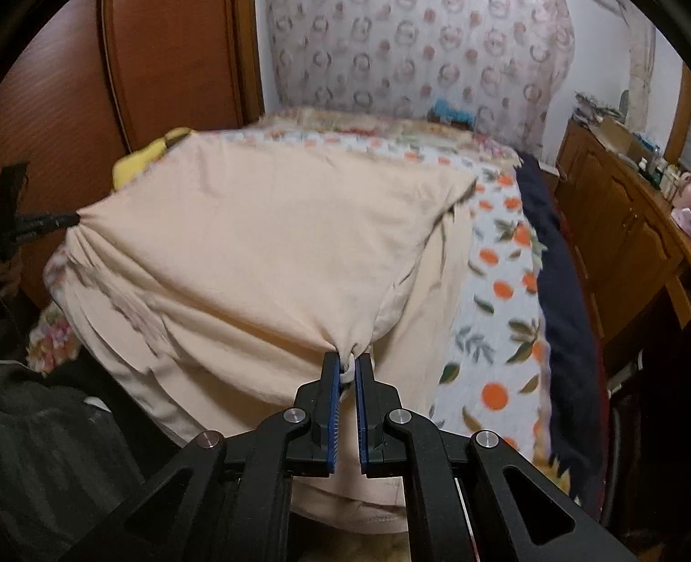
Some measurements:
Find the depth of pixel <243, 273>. 18.4 centimeters
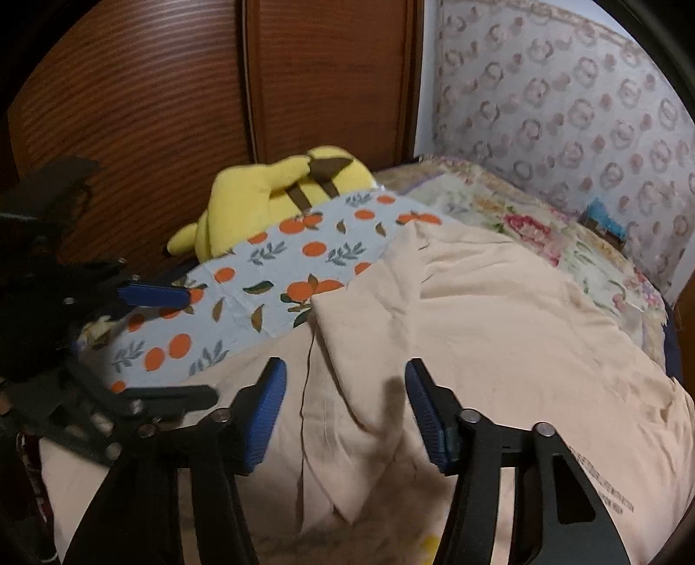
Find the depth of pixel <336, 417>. 14.3 centimeters
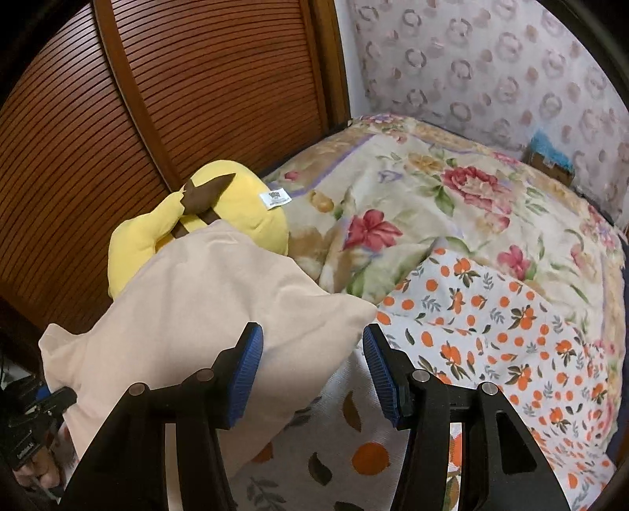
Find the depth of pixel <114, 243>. 31.8 centimeters
